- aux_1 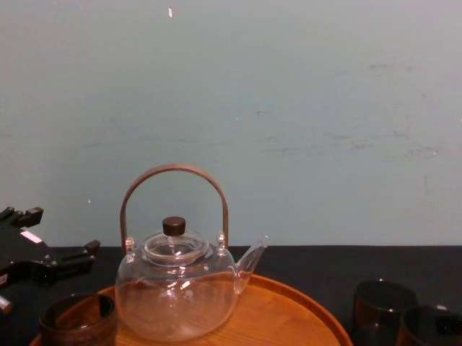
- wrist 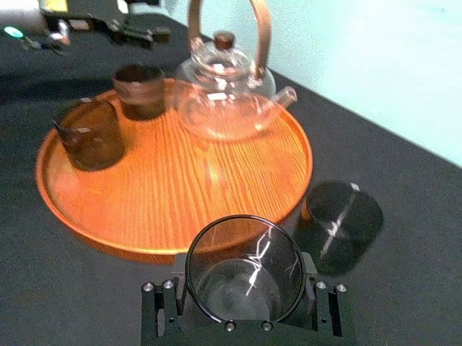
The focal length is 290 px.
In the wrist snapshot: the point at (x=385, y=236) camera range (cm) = 28.8
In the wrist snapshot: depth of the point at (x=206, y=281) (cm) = 19.0
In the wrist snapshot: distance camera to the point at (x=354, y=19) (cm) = 41.4
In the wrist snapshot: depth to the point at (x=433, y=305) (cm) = 23.9
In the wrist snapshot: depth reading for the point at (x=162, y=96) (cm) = 40.9
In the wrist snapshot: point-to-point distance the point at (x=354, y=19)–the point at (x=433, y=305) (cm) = 38.5
